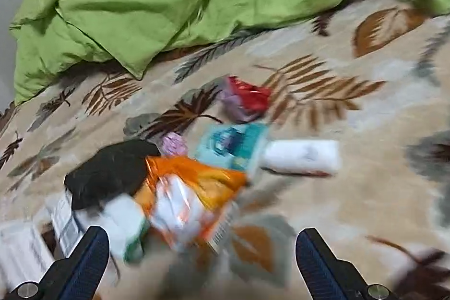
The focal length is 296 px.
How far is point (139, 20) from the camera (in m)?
0.468
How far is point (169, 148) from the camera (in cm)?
32.5
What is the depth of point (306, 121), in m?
0.291
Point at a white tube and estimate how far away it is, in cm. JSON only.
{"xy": [301, 155], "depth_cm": 23.9}
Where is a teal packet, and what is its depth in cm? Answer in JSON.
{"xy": [231, 143], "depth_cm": 27.2}
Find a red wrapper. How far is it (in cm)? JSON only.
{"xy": [246, 98], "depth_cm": 29.8}
